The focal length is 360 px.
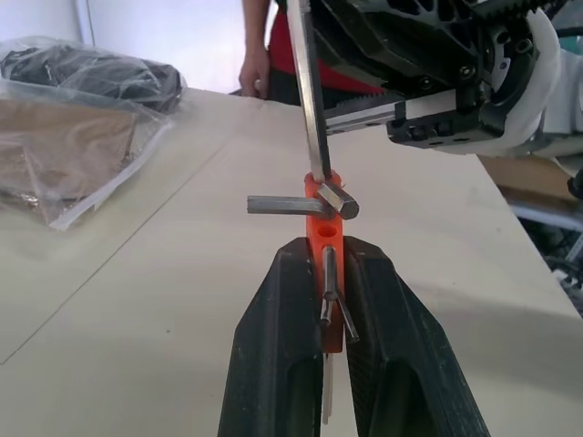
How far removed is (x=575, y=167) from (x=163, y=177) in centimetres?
37.0

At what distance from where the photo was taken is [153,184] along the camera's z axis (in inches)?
15.35

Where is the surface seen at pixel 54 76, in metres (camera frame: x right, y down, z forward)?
(-0.323, -0.199, 0.487)

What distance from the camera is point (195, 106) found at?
662 mm

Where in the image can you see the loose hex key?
[311,91]

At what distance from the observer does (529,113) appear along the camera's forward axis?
151mm

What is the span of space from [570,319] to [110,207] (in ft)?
1.369

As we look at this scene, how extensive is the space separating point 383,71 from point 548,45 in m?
0.081

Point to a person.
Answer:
(264,55)

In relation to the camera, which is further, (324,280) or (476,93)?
(476,93)

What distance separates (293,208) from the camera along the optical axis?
0.083m

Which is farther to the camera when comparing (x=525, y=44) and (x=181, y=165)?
(x=181, y=165)

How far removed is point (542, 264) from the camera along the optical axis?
0.355 meters

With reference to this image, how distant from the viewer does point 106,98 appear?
40.5 centimetres

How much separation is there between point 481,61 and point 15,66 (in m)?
0.616

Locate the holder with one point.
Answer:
(326, 232)

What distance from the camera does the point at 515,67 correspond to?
131mm

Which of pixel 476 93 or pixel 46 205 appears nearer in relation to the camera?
pixel 476 93

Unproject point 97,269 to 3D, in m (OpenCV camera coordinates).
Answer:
(-0.148, 0.038, 0.274)

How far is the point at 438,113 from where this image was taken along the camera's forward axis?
0.125 meters
